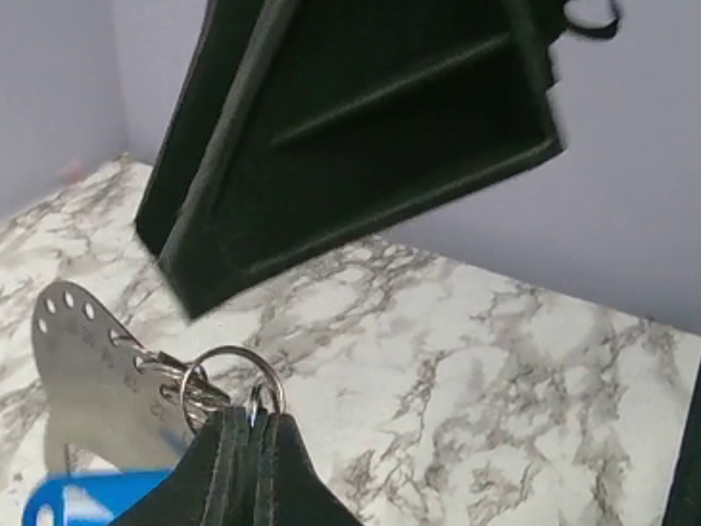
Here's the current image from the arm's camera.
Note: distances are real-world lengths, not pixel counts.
Q: Say how far point x=6, y=505 is from point x=285, y=477.
A: ~476 millimetres
Q: how far away is point x=6, y=505 from the camera in this shot
A: ~497 millimetres
Q: Point x=285, y=477 and point x=438, y=223: which one is nearer to the camera?
A: point x=285, y=477
Q: Identify the one closer to the camera: point x=304, y=148 or point x=114, y=27.
A: point x=304, y=148
Q: how far is it point x=438, y=223 to point x=81, y=56
A: ~454 millimetres
Q: Who's farther from the camera here, point x=81, y=56 or point x=369, y=100?
A: point x=81, y=56
